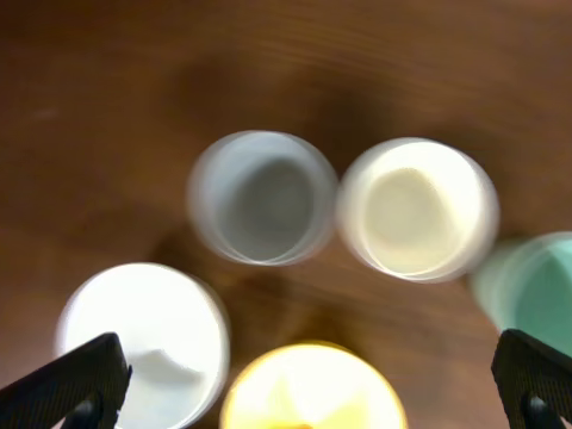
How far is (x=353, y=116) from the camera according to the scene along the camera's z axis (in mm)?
301

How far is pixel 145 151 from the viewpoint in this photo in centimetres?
32.8

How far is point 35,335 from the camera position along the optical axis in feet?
1.121

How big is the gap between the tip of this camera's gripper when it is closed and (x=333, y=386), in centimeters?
22.4

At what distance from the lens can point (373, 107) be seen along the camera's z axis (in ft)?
0.979

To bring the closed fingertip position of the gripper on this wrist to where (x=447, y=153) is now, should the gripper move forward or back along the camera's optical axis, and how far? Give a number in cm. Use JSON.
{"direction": "forward", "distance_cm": 11.4}

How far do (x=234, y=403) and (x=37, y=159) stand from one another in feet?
0.856

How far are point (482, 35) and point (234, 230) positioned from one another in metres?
0.239

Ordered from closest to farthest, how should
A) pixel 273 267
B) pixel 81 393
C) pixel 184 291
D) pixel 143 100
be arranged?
pixel 81 393 < pixel 184 291 < pixel 273 267 < pixel 143 100

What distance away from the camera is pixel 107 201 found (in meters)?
0.333

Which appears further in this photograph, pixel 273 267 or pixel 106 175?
pixel 106 175

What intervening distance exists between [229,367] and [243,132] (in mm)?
189

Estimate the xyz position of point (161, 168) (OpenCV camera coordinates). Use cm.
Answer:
(-10.2, -3.8, 32.6)

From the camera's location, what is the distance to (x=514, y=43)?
28.2 centimetres

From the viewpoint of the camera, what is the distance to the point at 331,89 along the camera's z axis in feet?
0.997

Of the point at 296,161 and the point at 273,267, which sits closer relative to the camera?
the point at 296,161

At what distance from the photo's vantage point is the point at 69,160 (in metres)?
0.339

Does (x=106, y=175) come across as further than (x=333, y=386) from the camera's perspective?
Yes

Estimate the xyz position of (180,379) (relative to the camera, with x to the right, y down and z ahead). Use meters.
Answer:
(-0.083, 0.131, 0.312)

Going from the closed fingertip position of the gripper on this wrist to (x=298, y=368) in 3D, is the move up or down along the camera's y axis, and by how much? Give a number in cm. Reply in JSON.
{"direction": "down", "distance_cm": 8.4}

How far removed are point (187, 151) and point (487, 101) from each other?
240mm

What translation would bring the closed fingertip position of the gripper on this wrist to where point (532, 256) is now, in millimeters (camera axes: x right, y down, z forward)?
(145, -8, 131)

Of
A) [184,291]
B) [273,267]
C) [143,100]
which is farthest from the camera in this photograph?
[143,100]

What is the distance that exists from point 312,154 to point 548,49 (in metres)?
0.196

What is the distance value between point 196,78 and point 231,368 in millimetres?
238

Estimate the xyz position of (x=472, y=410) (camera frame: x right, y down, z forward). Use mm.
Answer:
(142, 150, 282)

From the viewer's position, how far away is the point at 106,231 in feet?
1.092
